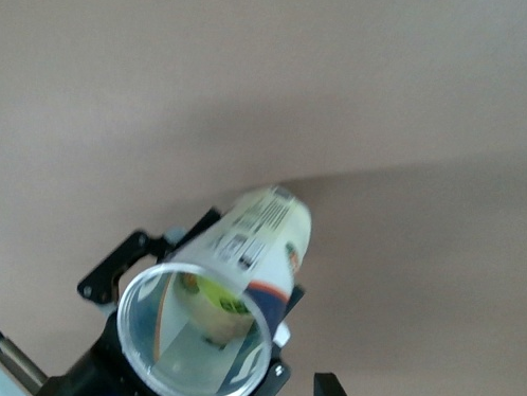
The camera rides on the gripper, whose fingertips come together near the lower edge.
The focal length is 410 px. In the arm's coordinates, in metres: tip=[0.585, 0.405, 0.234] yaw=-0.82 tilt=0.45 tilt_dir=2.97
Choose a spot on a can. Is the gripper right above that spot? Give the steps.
Can: at (200, 316)
Spot straight below the gripper: (244, 298)
Error right in the picture: about -0.024 m
Error up in the picture: about -0.014 m
Picture right, in the arm's axes = (cos(yaw), sin(yaw)) = (cos(-0.82), sin(-0.82)) = (0.682, -0.731)
Picture up, in the arm's axes = (-sin(yaw), cos(yaw)) = (0.731, 0.682)
Move = error right * picture right + error up * picture up = -0.024 * (0.682, -0.731) + (-0.014) * (0.731, 0.682) = (-0.027, 0.008) m
Target = tip + move = (0.585, 0.405) + (-0.027, 0.008) = (0.558, 0.413) m
Length of the move = sqrt((-0.027)^2 + 0.008^2) = 0.028 m
Lined up (within 0.02 m)? 0.028 >= 0.02, so no
